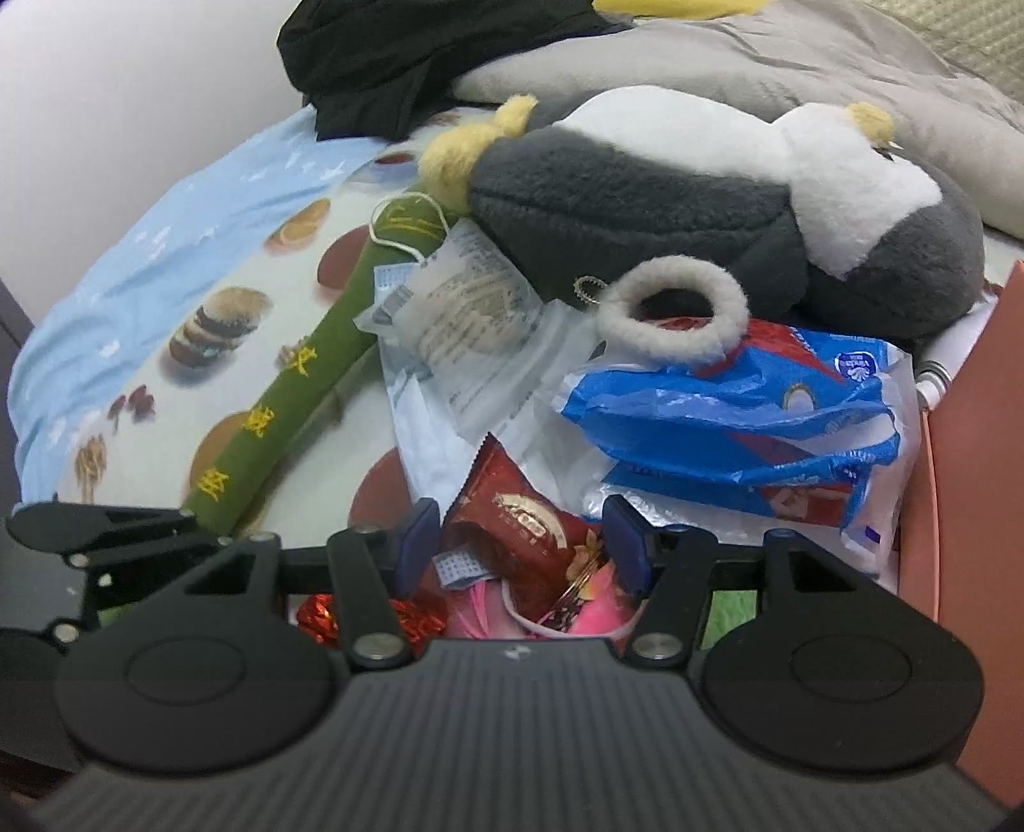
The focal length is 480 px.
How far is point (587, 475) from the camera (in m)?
0.183
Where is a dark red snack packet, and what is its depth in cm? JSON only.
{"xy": [524, 538], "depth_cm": 15.1}
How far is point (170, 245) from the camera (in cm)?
43.5
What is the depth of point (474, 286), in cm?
21.0
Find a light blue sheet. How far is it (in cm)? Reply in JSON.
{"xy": [211, 221], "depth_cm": 44.7}
